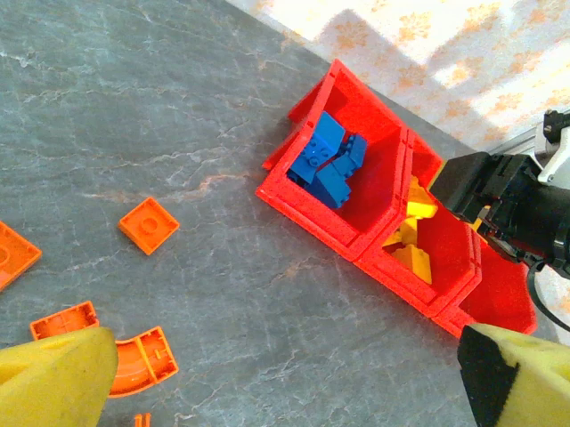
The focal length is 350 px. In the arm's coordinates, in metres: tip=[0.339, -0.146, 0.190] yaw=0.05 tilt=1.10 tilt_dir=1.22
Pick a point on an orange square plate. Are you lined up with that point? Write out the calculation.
Orange square plate: at (19, 253)
Where the gripper would land, going straight down: (124, 381)
Offset right in the picture ≈ -0.074 m
Offset up in the picture ≈ 0.067 m
Picture right, in the arm's axes = (cos(yaw), sin(yaw)) = (cos(0.05), sin(0.05)) = (0.999, 0.050)
Picture up, in the arm's axes = (-sin(yaw), cos(yaw)) = (-0.050, 0.999)
Move = offset right × picture right + offset up × picture up = -0.074 × (0.999, 0.050) + 0.067 × (-0.050, 0.999) = (-0.077, 0.063) m
Target = tip + move = (0.339, -0.146) + (-0.077, 0.063) = (0.262, -0.083) m
Distance to move = √((-0.077)² + 0.063²) = 0.099 m
Lined up (within 0.02 m)? 0.099 ≥ 0.02, so no
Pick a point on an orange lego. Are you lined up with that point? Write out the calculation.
Orange lego: at (147, 224)
Where the gripper would land, going straight down: (124, 381)
Offset right in the picture ≈ -0.005 m (measured parallel to the ground, though from here the point appears right of the landing spot)
Offset up in the picture ≈ 0.106 m
Picture right, in the arm's axes = (cos(yaw), sin(yaw)) = (cos(0.05), sin(0.05)) = (0.999, 0.050)
Picture up, in the arm's axes = (-sin(yaw), cos(yaw)) = (-0.050, 0.999)
Move = offset right × picture right + offset up × picture up = -0.005 × (0.999, 0.050) + 0.106 × (-0.050, 0.999) = (-0.010, 0.106) m
Target = tip + move = (0.339, -0.146) + (-0.010, 0.106) = (0.329, -0.040) m
Distance to move = √((-0.010)² + 0.106²) = 0.106 m
Lined up (within 0.02 m)? 0.106 ≥ 0.02, so no
